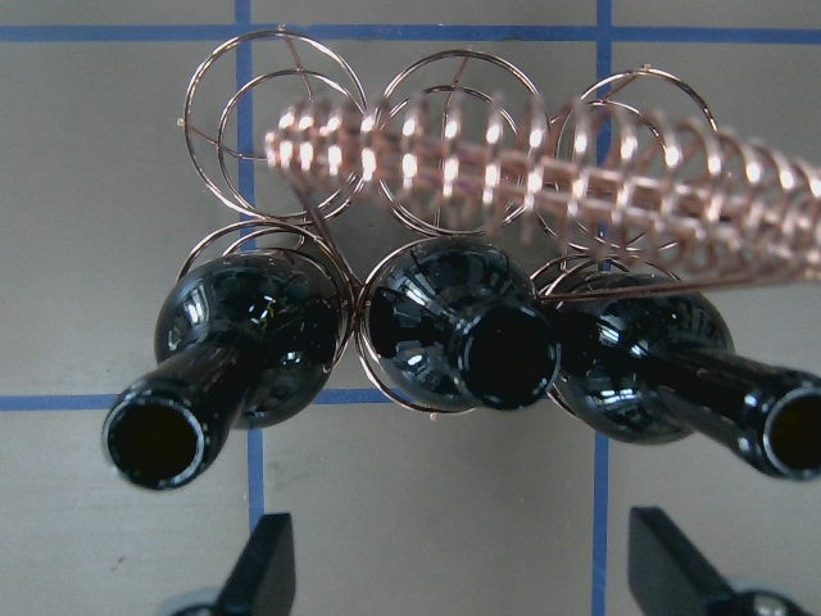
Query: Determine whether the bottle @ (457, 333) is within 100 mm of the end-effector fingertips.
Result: Yes.
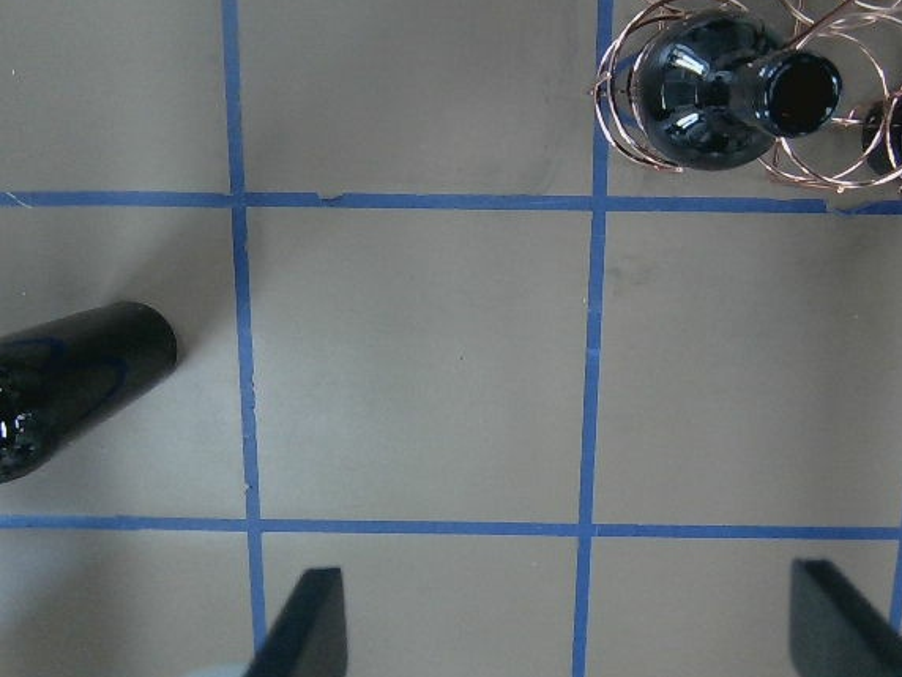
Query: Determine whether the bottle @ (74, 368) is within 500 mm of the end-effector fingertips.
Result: Yes.
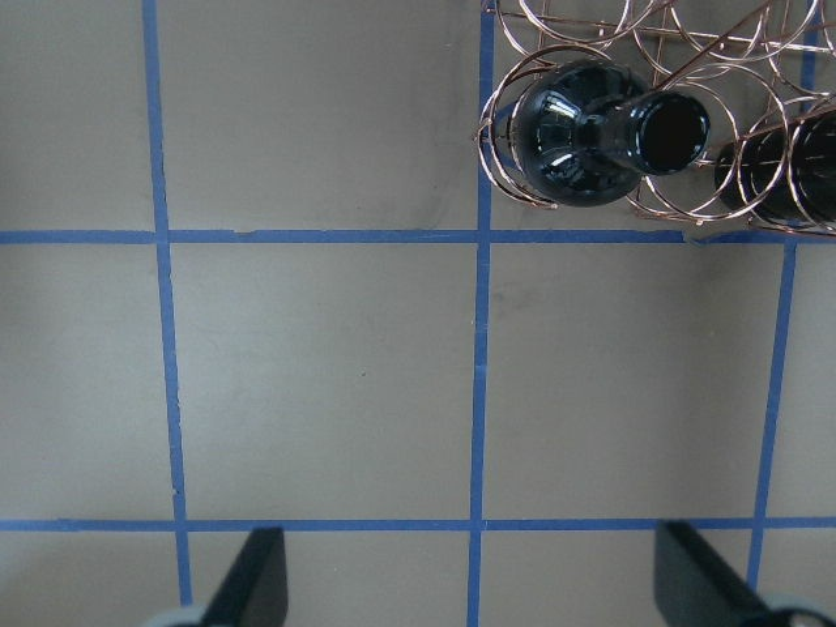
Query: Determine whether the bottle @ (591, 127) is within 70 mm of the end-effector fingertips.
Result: No.
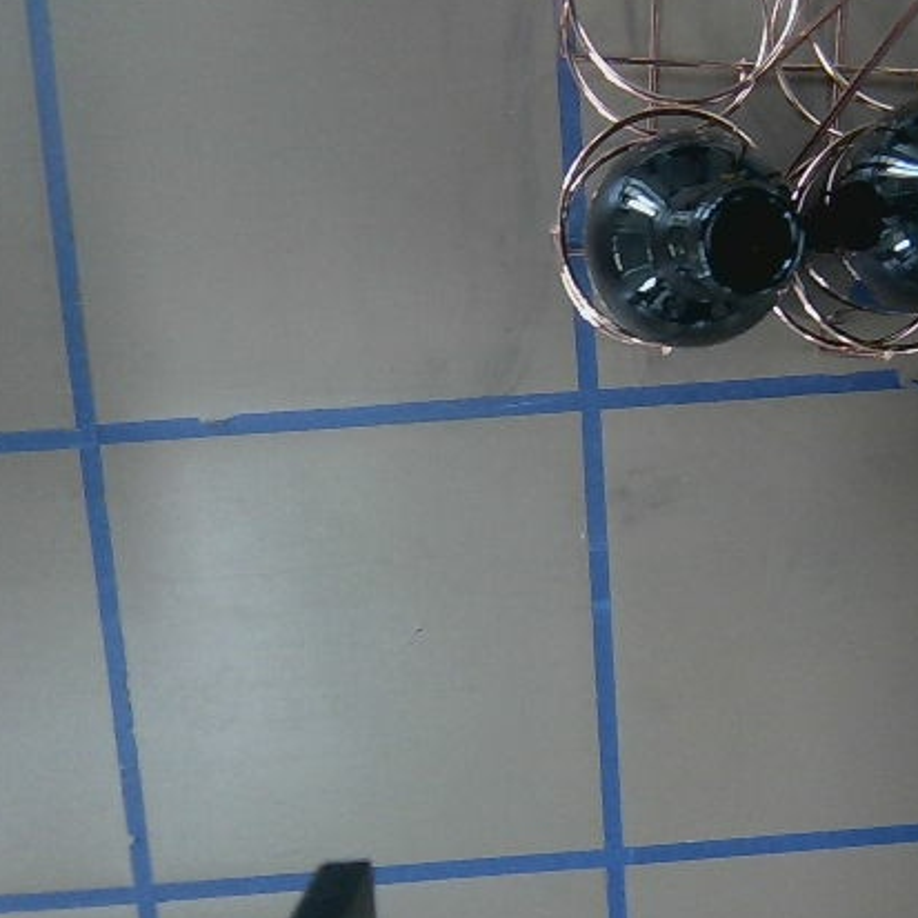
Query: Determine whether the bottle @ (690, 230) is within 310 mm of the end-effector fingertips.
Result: Yes.
